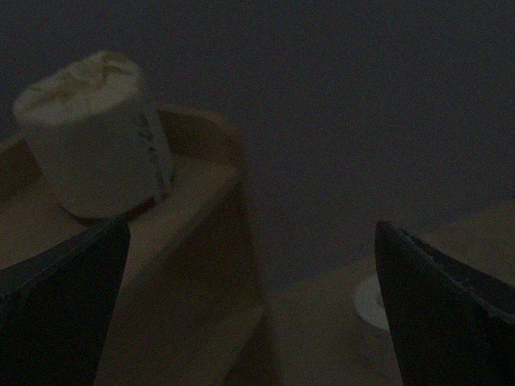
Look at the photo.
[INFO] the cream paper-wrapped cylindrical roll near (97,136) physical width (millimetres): 103
